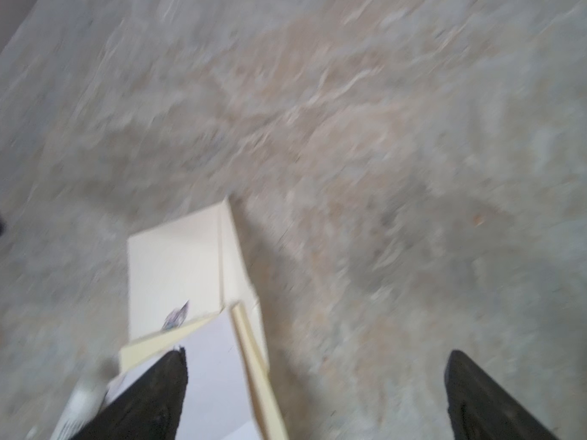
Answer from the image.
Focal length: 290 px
Estimate the left/right move needed to align the gripper with the letter at pixel column 210, row 371. Give it in centimeters. Roughly is fine.
8 cm left

Along the direction of approach, how far does the letter at pixel column 210, row 371 lie ahead of the tips (centimeters)? Roughly is fine.
10 cm

